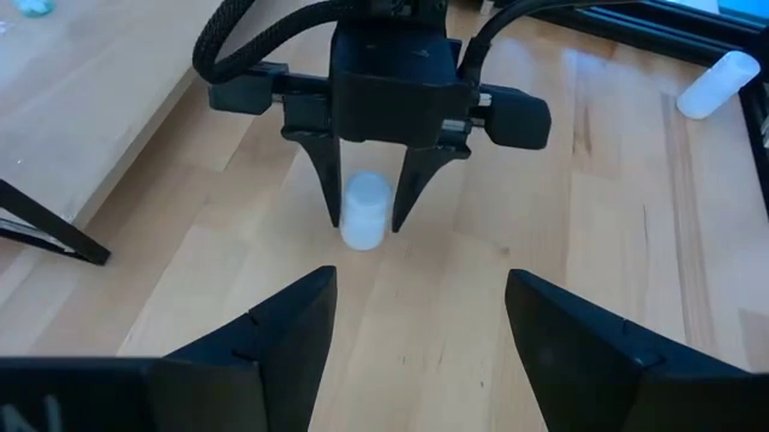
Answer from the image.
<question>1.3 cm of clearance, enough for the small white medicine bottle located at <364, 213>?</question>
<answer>No</answer>
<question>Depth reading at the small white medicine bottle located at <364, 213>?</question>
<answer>It's 24.8 cm away.</answer>
